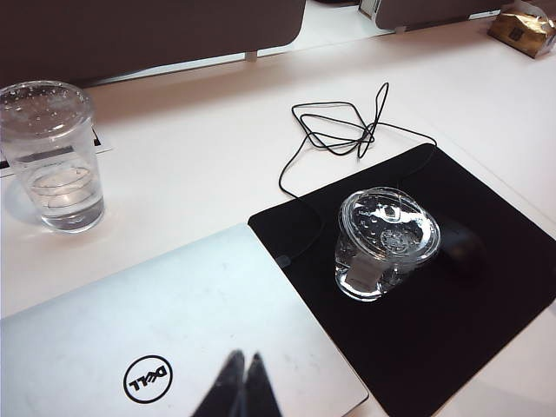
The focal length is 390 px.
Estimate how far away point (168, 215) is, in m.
0.487
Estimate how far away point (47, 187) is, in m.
0.388
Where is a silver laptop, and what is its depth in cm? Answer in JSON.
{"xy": [137, 342], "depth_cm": 36.2}
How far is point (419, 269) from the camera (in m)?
0.483
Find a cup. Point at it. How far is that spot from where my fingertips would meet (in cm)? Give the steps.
Where the fingertips would meet: at (246, 367), depth ≈ 9.5 cm
Cup: at (47, 135), depth ≈ 34.7 cm
Ahead = object depth − fingertip depth = 34.7 − 9.5 = 25.2 cm
Right of the fingertips ≈ -19.9 cm
Down from the fingertips ≈ -10.3 cm
Distance = √(ahead² + right² + down²) = √(25.2² + (-19.9)² + (-10.3)²) = 33.7 cm
